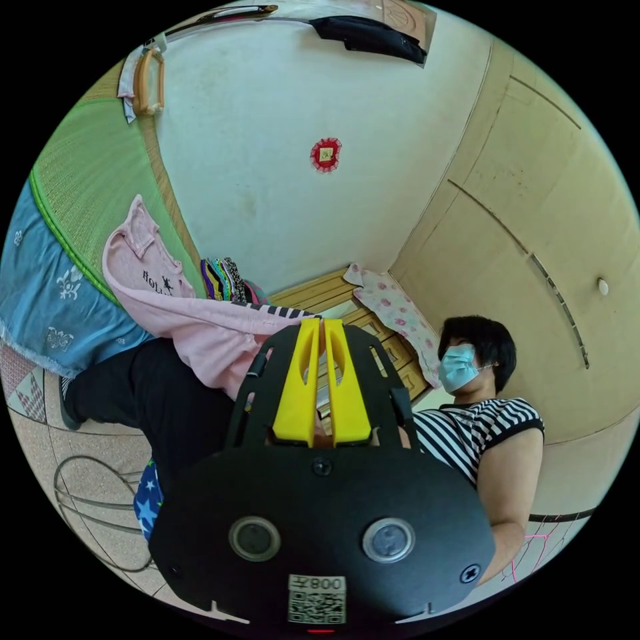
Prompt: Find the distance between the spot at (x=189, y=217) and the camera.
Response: approx. 39.3 in

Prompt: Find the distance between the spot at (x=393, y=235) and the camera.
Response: approx. 105.4 in

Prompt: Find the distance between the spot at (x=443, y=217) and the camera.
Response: approx. 89.7 in

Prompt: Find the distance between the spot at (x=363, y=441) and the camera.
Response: approx. 2.4 in

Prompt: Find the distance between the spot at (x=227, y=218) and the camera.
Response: approx. 47.2 in

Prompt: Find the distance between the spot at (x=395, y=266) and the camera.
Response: approx. 137.6 in

